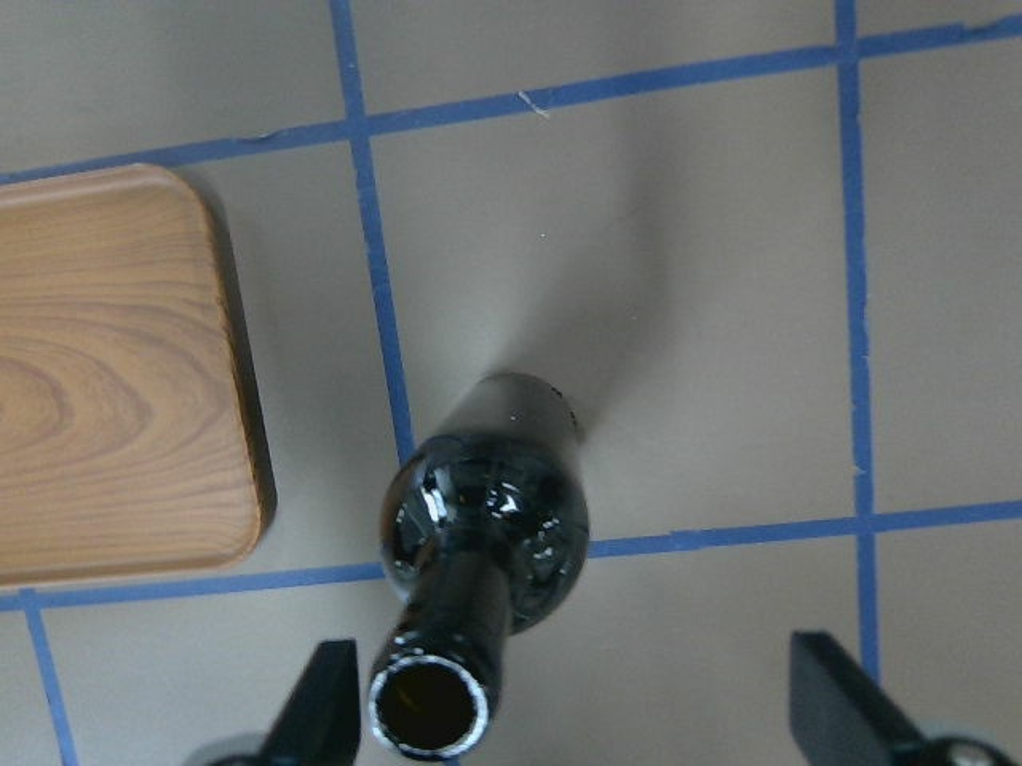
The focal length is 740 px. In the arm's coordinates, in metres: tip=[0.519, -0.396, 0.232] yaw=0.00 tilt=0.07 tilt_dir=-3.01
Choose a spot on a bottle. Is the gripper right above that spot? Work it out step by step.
Bottle: pixel (484, 533)
Going straight down, the gripper lands at: (569, 525)
Error right in the picture ≈ -0.025 m
Error up in the picture ≈ 0.004 m
Picture right, in the arm's axes = (cos(yaw), sin(yaw)) = (cos(0.00), sin(0.00)) = (1.000, 0.000)
Picture up, in the arm's axes = (-sin(yaw), cos(yaw)) = (0.000, 1.000)
Move = error right * picture right + error up * picture up = -0.025 * (1.000, 0.000) + 0.004 * (0.000, 1.000) = (-0.025, 0.004) m
New position = tip + move = (0.519, -0.396) + (-0.025, 0.004) = (0.494, -0.392) m
Distance to move = sqrt((-0.025)^2 + 0.004^2) = 0.025 m
Lined up (within 0.02 m)? 0.025 >= 0.02, so no
